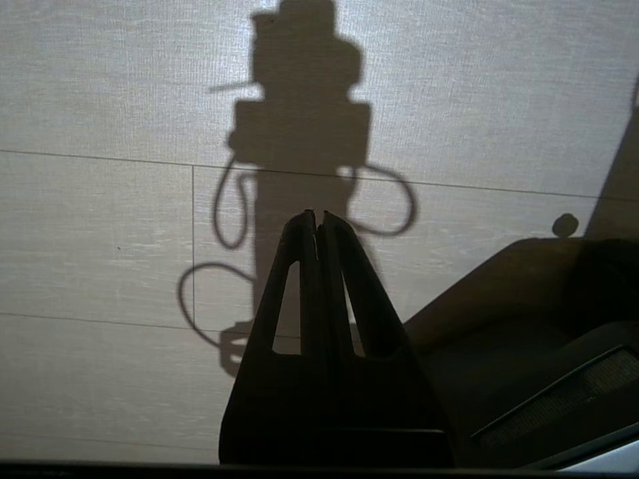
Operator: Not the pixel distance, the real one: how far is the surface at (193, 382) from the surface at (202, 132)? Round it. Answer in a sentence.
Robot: I'd say 31cm.
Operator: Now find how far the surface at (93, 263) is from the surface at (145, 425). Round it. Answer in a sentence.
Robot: They're about 24cm apart.
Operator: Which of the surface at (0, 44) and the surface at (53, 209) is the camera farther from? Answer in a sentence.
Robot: My answer is the surface at (53, 209).
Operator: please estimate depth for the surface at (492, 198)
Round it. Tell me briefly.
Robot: Somewhere near 46cm.
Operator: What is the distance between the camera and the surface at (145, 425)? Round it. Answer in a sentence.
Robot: Its depth is about 55cm.
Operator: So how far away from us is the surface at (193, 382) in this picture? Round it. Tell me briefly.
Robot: About 53cm from the camera.
